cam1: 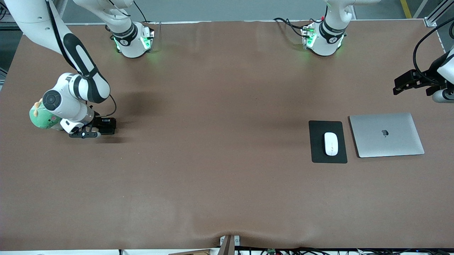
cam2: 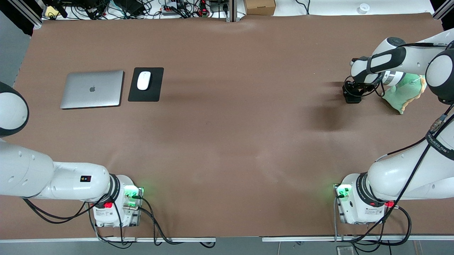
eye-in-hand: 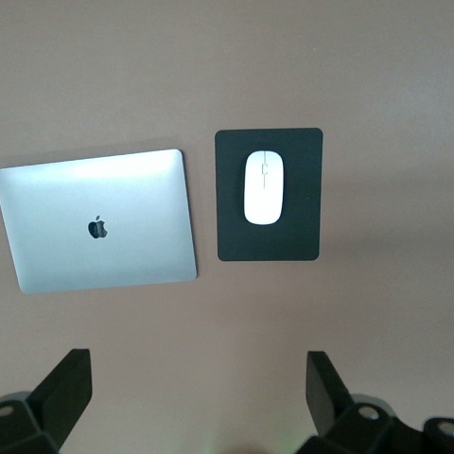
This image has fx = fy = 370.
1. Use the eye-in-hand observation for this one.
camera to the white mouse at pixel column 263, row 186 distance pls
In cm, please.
It's roughly 55.1 centimeters from the lens.
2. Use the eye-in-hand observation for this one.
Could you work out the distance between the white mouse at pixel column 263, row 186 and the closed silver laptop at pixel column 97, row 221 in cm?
I get 26.8 centimeters.
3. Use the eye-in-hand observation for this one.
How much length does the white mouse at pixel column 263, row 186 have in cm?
My estimate is 11.2 centimeters.
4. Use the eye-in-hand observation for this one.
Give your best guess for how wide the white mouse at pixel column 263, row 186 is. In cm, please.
It's about 5.9 centimeters across.
